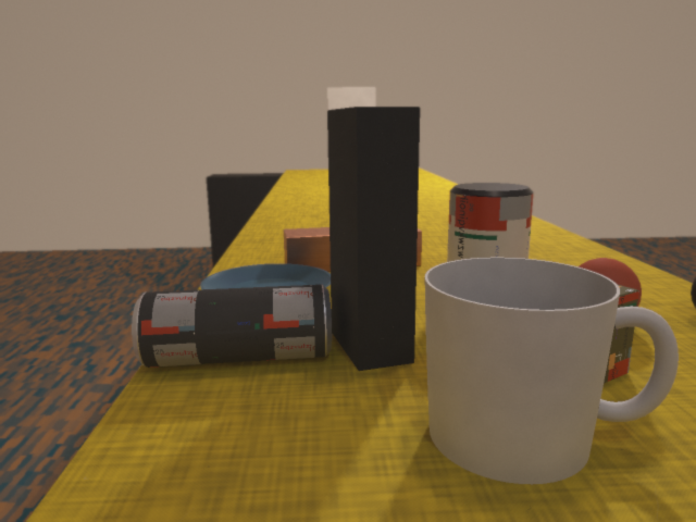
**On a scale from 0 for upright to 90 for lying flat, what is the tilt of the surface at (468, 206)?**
0 degrees.

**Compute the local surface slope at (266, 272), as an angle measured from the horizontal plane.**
25 degrees.

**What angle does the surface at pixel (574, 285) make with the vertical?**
2 degrees.

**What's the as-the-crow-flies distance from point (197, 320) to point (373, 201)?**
6 in.

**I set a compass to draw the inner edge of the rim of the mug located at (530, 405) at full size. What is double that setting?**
4 in.

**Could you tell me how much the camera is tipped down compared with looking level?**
14 degrees.

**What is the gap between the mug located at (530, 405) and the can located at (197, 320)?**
3 in.

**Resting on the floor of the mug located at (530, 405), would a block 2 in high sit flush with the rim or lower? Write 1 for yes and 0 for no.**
1

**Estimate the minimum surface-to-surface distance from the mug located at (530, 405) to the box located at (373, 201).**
2 in.

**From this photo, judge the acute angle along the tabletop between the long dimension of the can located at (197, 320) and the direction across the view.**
7 degrees.

